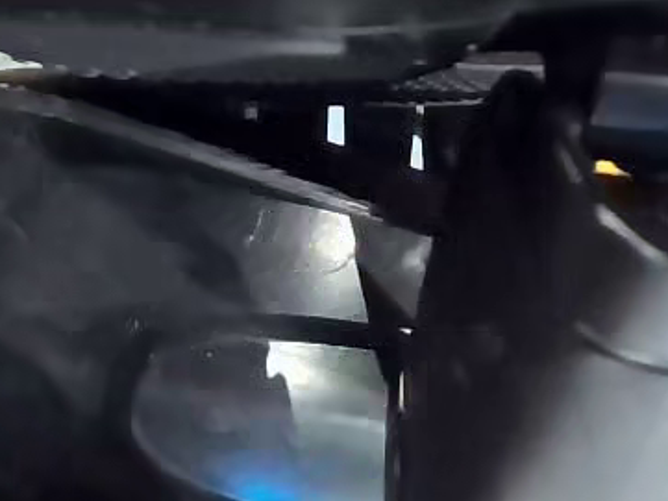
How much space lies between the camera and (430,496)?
0.073 m

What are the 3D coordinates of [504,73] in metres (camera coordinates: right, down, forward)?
(0.019, -0.020, 0.061)

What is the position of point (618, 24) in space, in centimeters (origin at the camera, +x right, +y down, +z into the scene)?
(2.5, -2.0, 4.7)

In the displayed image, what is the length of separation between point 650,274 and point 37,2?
0.199 feet

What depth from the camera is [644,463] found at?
0.169 feet

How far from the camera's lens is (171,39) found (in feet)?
0.184

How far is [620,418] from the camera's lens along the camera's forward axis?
49mm

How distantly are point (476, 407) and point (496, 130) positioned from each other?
3.1 cm

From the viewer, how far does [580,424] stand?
52 millimetres

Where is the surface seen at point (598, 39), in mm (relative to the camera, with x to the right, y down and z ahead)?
(24, -19, 48)

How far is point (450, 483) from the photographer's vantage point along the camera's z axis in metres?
0.069

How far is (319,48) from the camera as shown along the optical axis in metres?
0.054

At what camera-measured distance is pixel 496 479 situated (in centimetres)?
6.2

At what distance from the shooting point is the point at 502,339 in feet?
0.188

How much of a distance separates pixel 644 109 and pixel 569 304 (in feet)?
0.060

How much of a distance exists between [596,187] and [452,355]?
29mm
